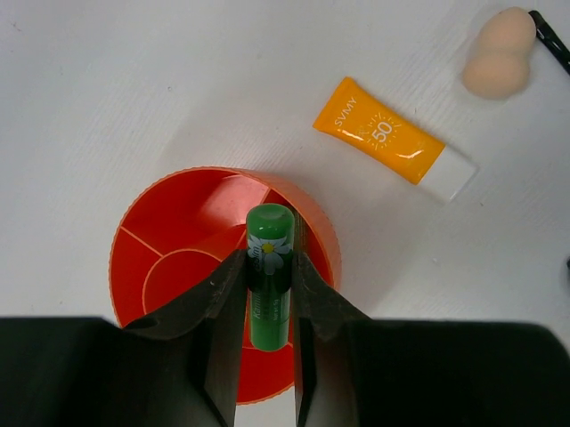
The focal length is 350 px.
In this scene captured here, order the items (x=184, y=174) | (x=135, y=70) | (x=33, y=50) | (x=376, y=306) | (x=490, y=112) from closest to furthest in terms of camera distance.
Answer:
(x=184, y=174), (x=490, y=112), (x=376, y=306), (x=135, y=70), (x=33, y=50)

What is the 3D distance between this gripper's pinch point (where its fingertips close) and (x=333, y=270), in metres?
0.061

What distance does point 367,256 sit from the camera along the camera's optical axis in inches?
10.94

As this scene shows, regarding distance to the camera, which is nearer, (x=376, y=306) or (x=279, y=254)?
(x=279, y=254)

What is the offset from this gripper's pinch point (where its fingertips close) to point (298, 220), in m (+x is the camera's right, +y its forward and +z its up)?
(0.015, 0.051, 0.016)

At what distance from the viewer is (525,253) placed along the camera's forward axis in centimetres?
25.1

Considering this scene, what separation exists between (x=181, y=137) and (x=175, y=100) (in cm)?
3.2

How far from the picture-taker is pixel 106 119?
32.0 centimetres

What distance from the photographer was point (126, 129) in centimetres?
31.6

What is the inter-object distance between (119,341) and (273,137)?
25.7 cm

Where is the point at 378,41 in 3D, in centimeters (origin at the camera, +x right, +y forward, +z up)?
(7.2, 25.8, 13.3)

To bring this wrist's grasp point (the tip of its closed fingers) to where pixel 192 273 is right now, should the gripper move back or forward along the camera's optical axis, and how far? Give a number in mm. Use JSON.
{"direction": "forward", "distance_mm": 70}

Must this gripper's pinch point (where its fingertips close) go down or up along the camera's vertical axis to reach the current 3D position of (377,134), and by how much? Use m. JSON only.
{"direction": "up", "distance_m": 0.077}

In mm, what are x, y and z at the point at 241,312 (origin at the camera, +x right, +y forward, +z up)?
(-15, 130, -35)

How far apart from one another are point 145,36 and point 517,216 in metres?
0.334

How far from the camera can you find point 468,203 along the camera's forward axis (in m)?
0.256

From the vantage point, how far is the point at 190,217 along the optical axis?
0.903ft

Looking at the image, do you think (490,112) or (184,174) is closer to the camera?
(184,174)

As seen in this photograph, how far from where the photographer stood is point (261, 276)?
133 mm

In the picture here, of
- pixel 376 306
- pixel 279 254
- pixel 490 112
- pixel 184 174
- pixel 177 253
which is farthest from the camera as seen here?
pixel 376 306

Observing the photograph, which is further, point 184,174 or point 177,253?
point 184,174

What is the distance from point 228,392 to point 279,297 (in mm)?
44

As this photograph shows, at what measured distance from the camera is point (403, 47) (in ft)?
0.835

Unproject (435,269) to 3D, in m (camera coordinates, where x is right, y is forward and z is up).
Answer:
(0.118, 0.267, -0.039)

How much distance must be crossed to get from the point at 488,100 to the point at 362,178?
103 mm

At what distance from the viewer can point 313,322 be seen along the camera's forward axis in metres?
0.074

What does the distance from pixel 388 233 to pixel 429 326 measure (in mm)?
248
